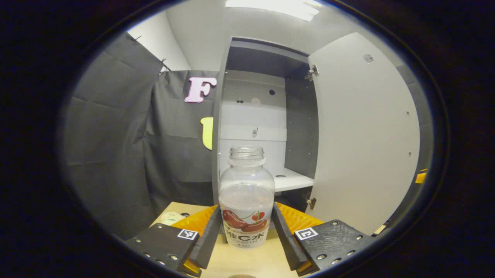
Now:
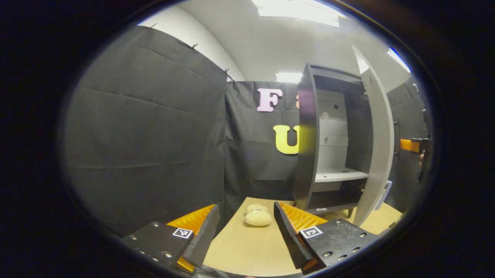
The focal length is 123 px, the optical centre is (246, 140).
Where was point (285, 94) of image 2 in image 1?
[220, 83]
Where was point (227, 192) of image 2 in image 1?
[156, 195]
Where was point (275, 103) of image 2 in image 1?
[206, 93]
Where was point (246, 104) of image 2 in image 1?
[174, 94]
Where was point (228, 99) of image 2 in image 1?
[155, 89]
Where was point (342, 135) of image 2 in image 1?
[279, 127]
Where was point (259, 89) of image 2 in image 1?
[191, 78]
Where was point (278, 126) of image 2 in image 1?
[206, 118]
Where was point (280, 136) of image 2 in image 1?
[207, 129]
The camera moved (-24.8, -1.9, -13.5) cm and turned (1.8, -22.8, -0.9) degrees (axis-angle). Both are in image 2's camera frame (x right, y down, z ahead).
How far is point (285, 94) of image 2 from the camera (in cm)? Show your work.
In image 1: (220, 83)
Lens distortion: too large to triangulate
Depth ≈ 128.7 cm
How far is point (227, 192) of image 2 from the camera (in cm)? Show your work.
In image 1: (156, 195)
Lens distortion: too large to triangulate
Depth ≈ 106.9 cm
